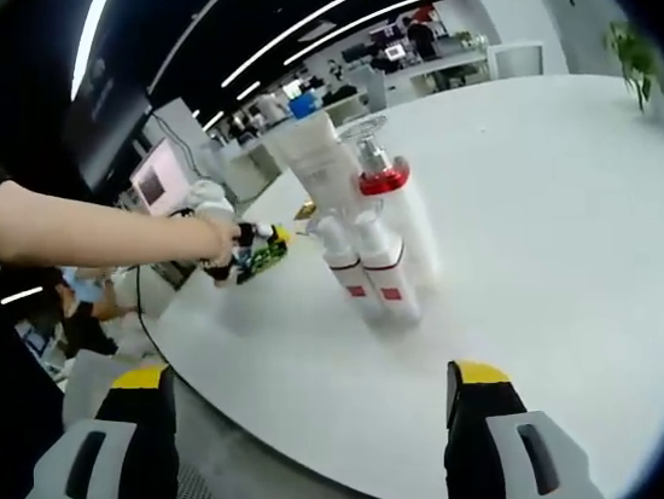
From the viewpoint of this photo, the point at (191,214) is 0.337 meters away.
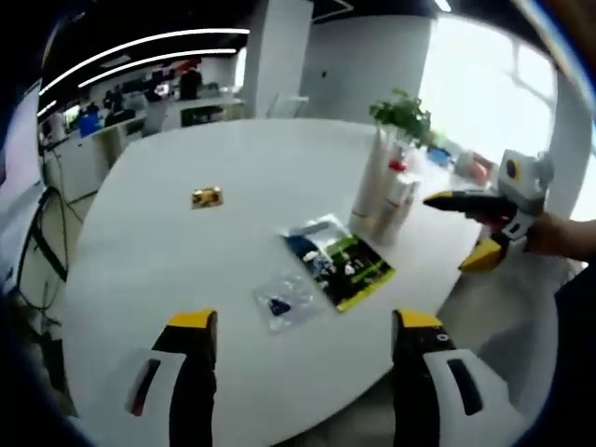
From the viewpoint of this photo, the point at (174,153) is 0.552 meters away.
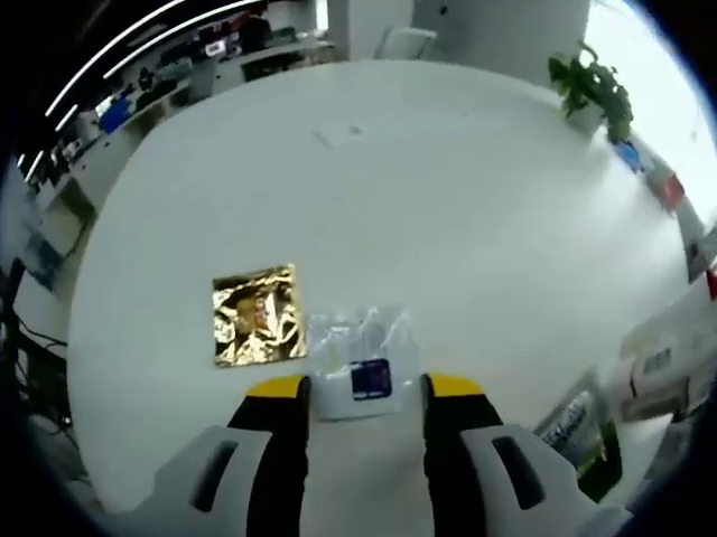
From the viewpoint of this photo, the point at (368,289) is 0.154 meters away.
